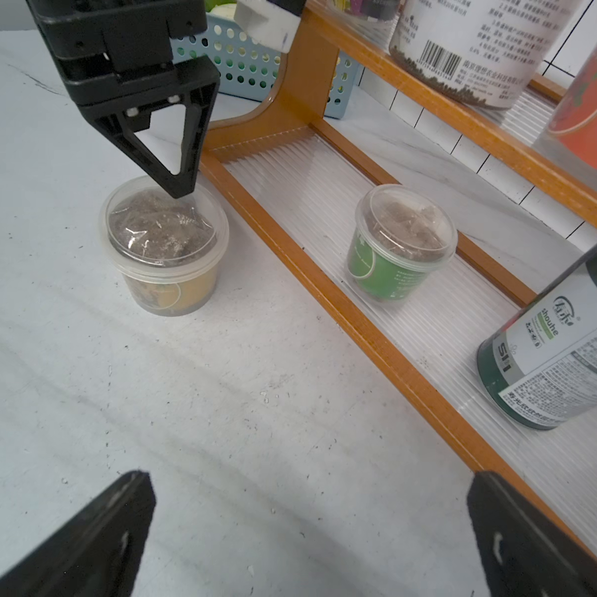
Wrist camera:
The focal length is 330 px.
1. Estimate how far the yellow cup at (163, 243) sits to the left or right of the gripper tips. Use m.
0.096 to the left
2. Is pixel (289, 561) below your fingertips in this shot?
yes
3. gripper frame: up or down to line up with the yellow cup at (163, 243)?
up
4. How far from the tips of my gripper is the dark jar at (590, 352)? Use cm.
18.6
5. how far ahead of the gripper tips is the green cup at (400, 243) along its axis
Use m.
0.166
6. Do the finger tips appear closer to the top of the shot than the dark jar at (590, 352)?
no
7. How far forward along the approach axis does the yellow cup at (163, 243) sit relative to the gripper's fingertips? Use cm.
14.1
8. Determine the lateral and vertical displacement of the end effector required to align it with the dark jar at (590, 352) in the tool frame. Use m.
0.158 to the right, 0.023 down
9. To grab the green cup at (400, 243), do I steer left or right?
right
